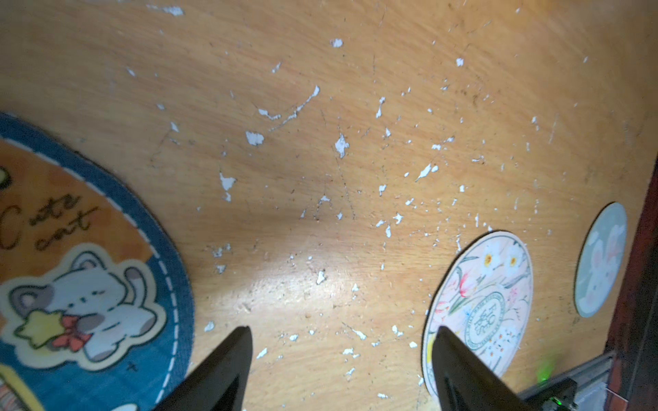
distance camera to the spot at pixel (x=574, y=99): 10.2 inches
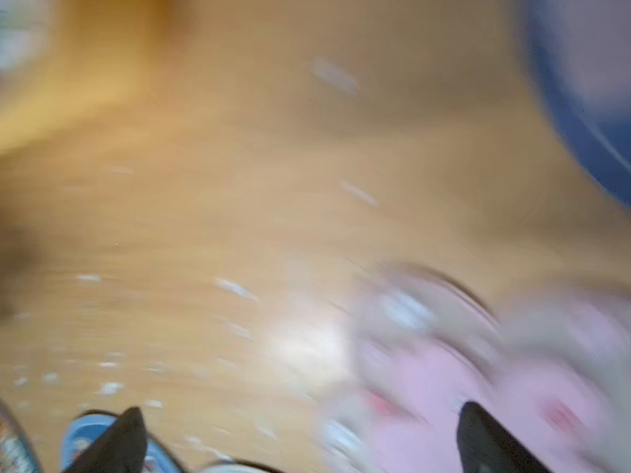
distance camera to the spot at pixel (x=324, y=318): 6.7 inches
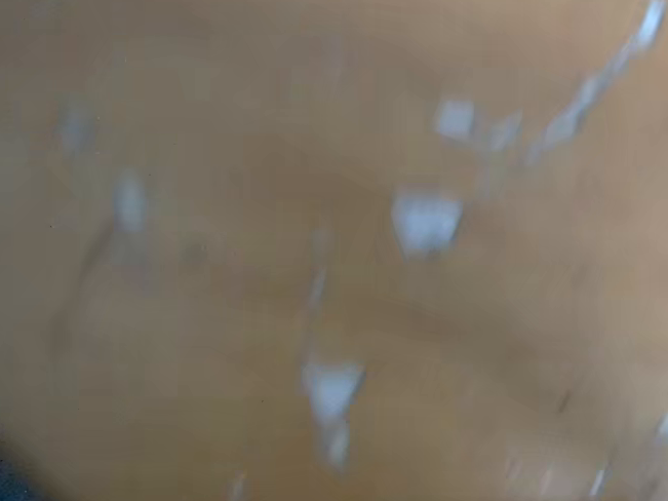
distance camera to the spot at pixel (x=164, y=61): 3.8 inches
